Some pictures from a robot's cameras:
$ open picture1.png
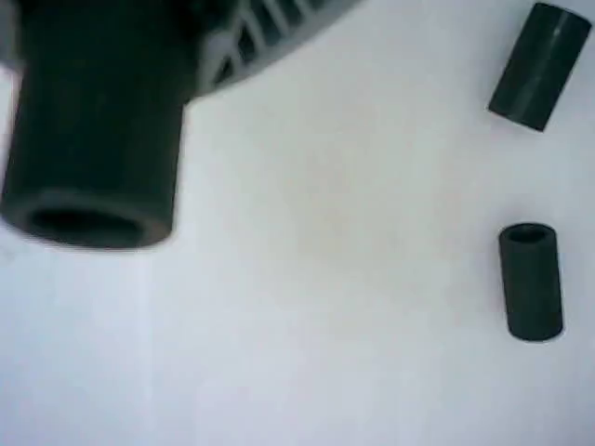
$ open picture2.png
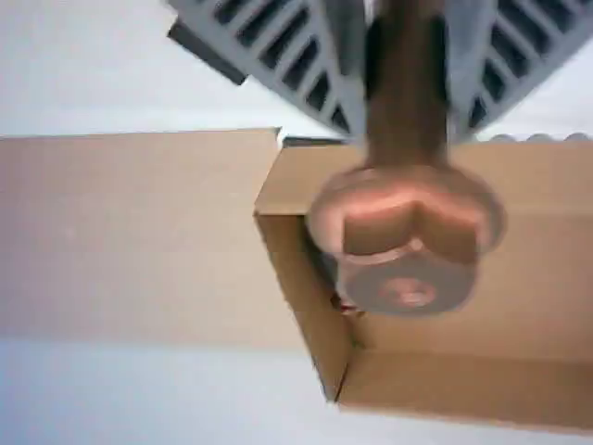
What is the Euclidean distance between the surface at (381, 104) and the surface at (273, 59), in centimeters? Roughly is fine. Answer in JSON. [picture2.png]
{"value_cm": 2}
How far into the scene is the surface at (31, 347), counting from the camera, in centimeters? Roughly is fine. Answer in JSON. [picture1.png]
{"value_cm": 28}
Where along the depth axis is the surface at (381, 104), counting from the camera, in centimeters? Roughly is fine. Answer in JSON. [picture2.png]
{"value_cm": 8}
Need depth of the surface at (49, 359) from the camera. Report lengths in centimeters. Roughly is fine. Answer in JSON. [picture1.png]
{"value_cm": 28}
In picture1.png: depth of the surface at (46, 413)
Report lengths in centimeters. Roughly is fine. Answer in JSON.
{"value_cm": 27}
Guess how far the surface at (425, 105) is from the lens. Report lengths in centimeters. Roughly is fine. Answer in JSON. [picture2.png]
{"value_cm": 8}
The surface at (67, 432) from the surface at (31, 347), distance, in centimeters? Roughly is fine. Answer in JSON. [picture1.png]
{"value_cm": 6}
